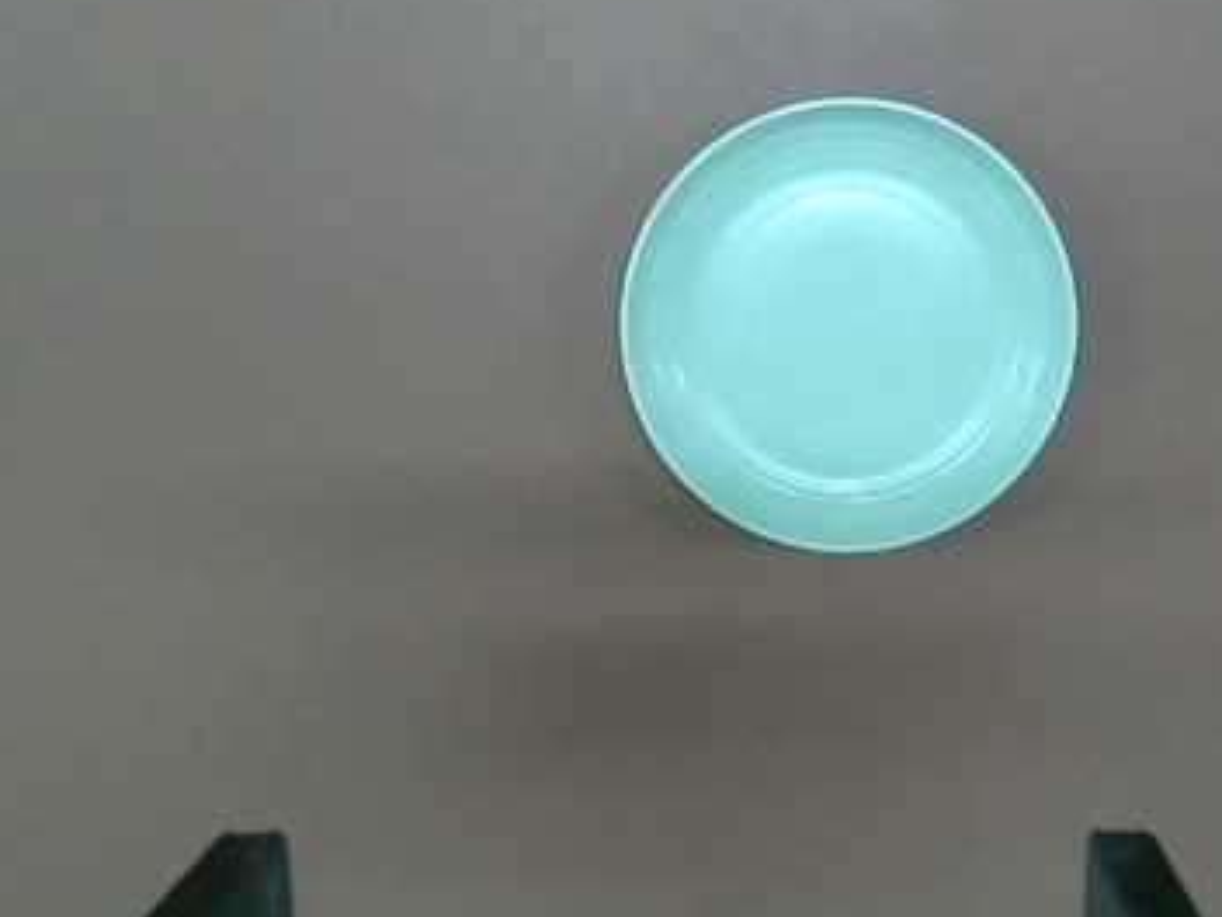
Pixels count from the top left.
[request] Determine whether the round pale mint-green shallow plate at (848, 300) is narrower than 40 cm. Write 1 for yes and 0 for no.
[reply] 1
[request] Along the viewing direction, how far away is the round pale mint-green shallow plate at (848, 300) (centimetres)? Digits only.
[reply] 60.1
